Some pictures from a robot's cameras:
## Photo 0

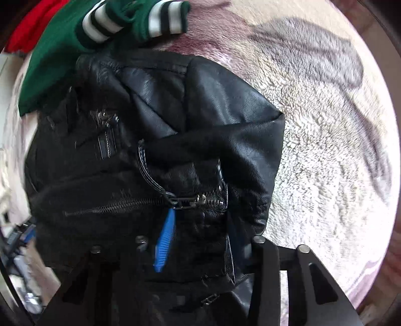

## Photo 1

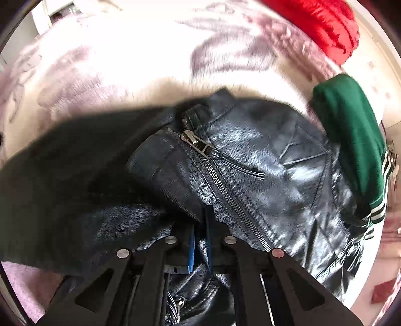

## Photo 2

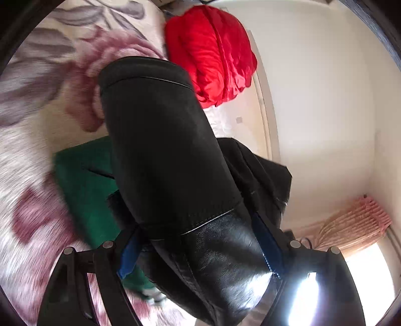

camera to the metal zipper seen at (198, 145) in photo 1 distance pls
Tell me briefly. 4.5 inches or so.
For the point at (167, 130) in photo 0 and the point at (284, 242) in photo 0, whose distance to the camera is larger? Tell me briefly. The point at (284, 242) in photo 0 is deeper.
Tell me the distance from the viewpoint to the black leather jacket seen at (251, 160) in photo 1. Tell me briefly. The camera is 5.2 inches from the black leather jacket seen at (251, 160) in photo 1.
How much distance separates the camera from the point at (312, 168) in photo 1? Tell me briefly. Looks like 6.7 inches.
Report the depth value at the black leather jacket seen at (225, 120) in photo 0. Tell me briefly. It's roughly 4.4 inches from the lens.
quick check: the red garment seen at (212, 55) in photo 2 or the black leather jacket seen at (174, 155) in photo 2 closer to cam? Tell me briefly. Should be the black leather jacket.
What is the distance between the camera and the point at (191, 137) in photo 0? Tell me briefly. About 4.4 inches from the camera.
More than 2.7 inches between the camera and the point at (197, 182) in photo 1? Yes
